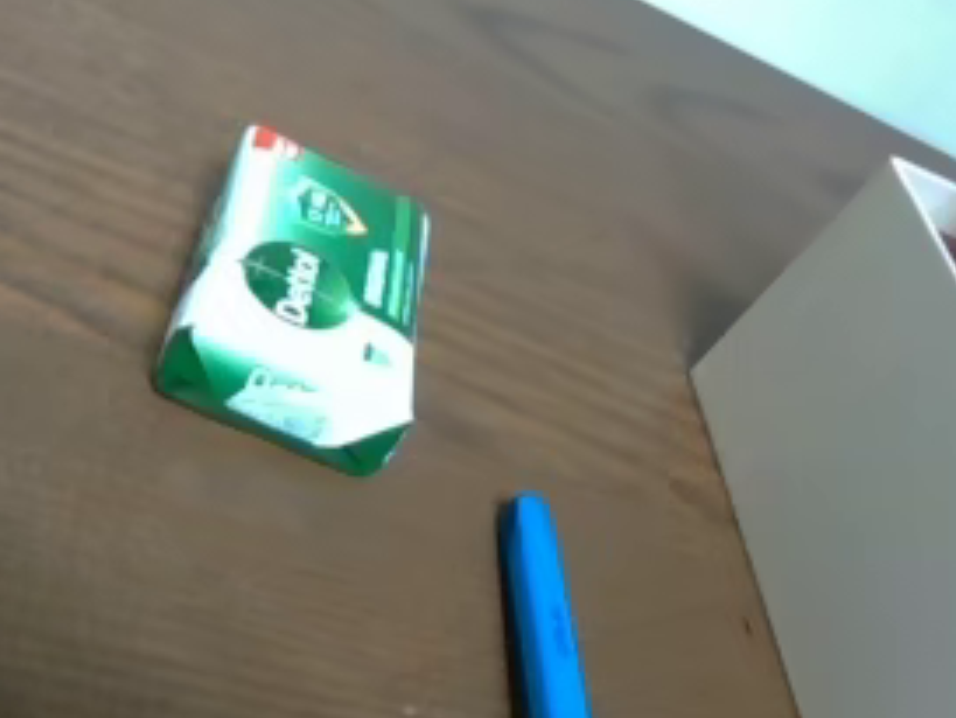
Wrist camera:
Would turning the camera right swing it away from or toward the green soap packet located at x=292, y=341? away from
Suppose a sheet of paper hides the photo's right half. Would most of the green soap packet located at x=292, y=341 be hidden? no
